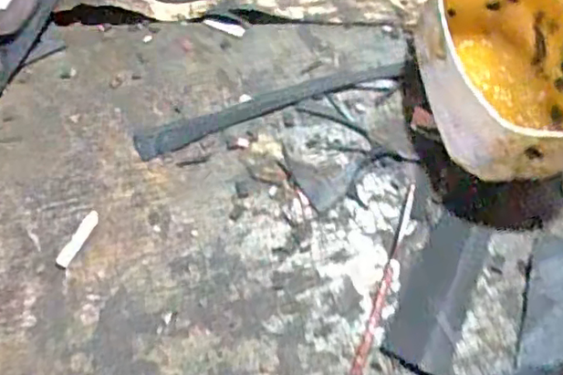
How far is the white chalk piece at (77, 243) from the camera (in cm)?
50.1
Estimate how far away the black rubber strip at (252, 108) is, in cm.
57.6
